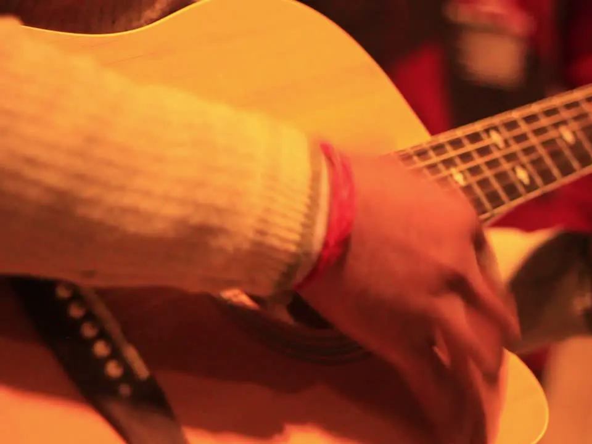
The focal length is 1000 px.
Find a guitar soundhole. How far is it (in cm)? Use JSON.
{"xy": [292, 328], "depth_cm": 62.7}
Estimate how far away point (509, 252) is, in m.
0.840
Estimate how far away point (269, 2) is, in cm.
70.4
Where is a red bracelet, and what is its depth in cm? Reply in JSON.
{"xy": [335, 213], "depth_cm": 55.3}
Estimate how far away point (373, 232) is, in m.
0.570
